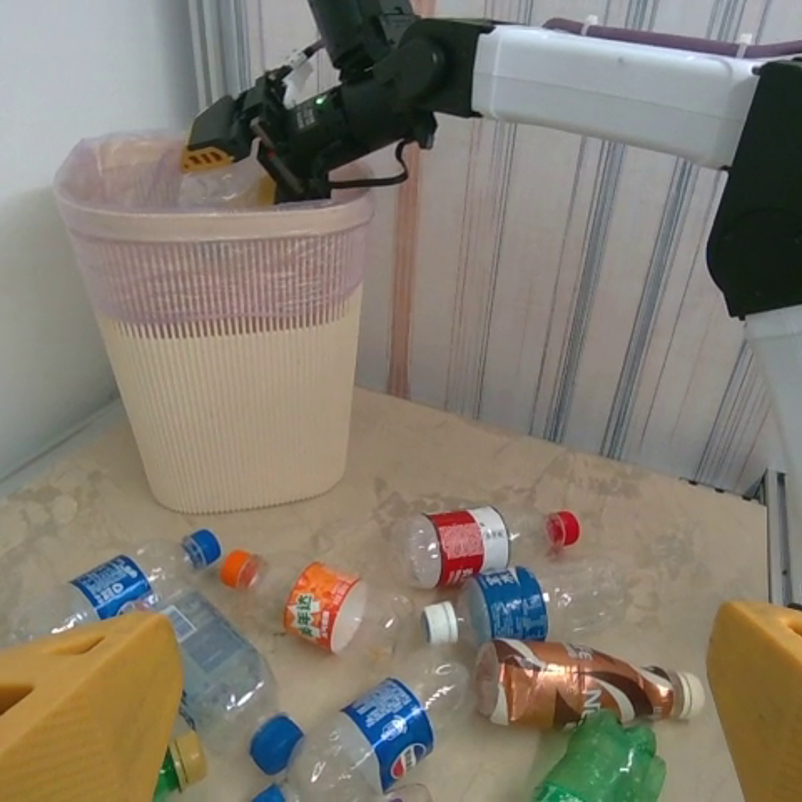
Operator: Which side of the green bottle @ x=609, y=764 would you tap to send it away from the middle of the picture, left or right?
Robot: left
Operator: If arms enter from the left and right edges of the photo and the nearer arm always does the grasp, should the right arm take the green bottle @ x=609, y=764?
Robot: yes
